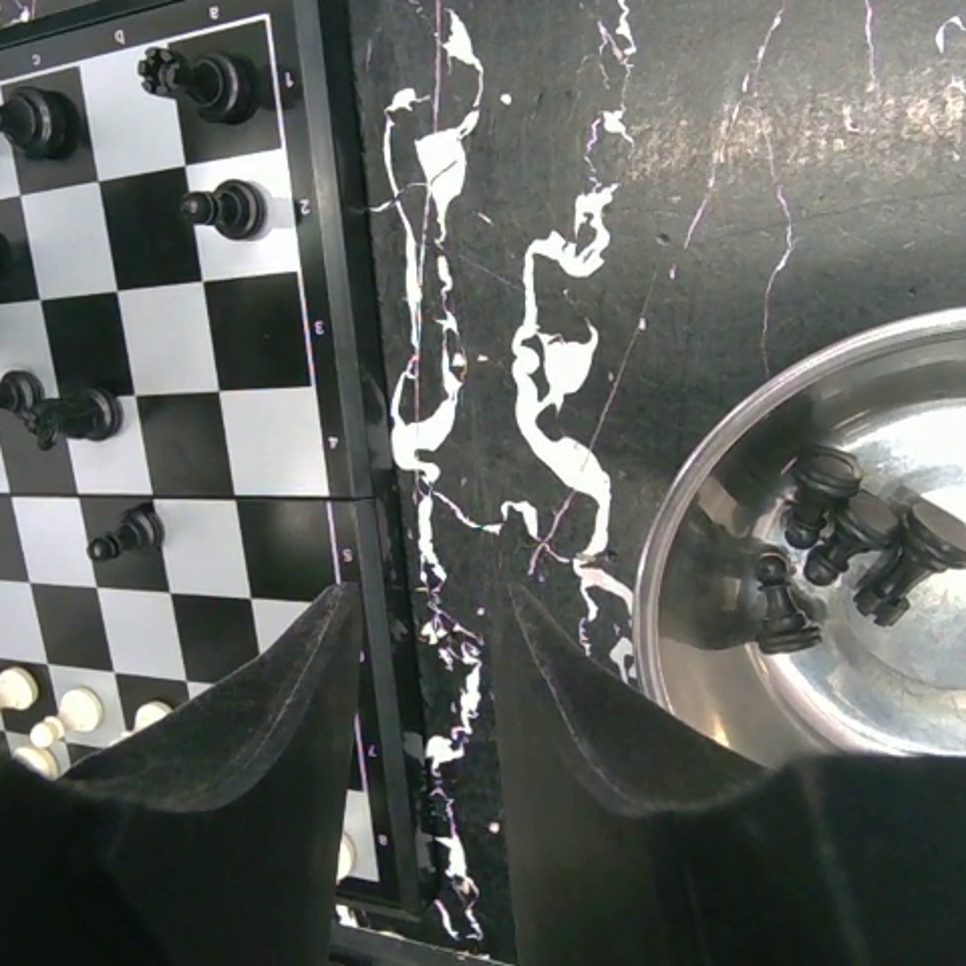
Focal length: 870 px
In the image, the sideways direction away from the black pawn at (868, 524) for the gripper is left.
the way the board at (216, 327) has to move sideways to be horizontally centred in the shot: right.
the on-screen vertical direction for getting the black pawn to the board at (216, 327) is up
